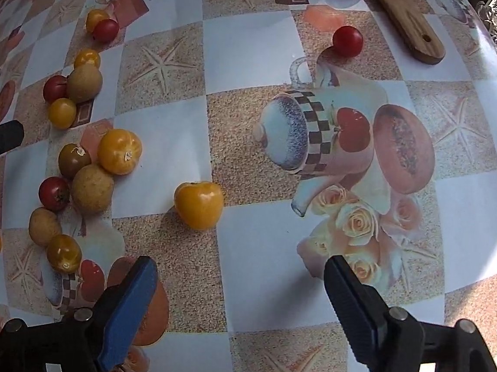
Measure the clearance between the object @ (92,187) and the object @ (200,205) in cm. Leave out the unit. 4.1
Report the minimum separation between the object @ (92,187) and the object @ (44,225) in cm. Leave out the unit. 2.6
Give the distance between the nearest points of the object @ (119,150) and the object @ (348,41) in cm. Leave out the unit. 12.6
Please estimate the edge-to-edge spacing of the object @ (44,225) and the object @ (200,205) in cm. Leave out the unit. 8.4
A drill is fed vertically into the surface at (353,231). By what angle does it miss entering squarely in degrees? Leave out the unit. 0
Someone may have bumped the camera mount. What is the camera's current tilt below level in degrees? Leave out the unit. 78
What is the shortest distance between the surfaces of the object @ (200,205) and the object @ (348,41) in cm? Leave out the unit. 10.7
